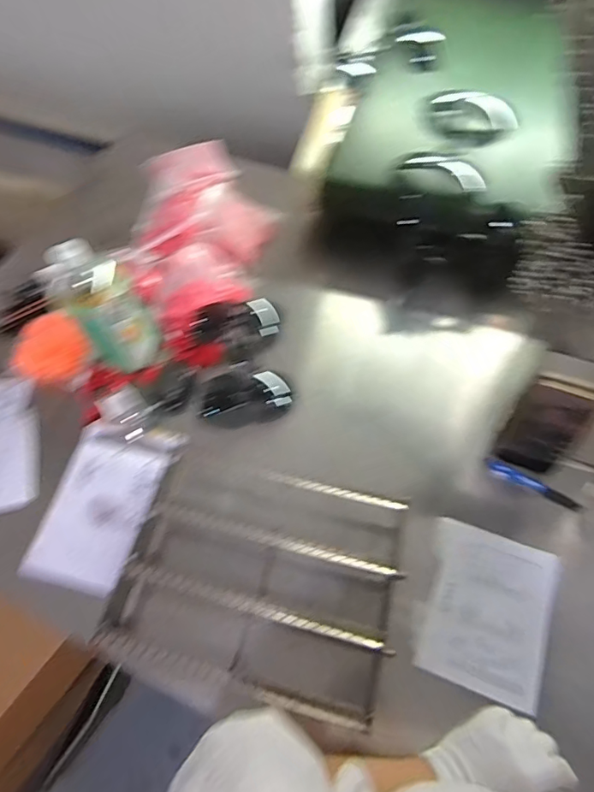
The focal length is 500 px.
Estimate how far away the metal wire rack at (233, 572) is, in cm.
58.2
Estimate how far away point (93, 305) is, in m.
0.65
